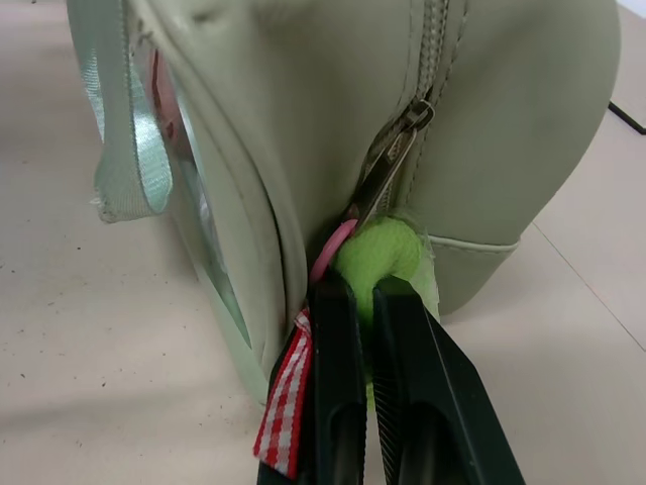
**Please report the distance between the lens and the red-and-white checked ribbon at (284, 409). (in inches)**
Around 2.4in.

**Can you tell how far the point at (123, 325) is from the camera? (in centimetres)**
Depth: 17.1cm.

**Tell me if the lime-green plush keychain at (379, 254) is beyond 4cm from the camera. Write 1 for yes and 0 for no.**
1

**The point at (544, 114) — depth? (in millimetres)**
91mm from the camera.

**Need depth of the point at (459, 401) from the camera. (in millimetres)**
60mm, roughly.

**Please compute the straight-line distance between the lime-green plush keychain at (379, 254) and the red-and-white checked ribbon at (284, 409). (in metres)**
Roughly 0.038m in a straight line.

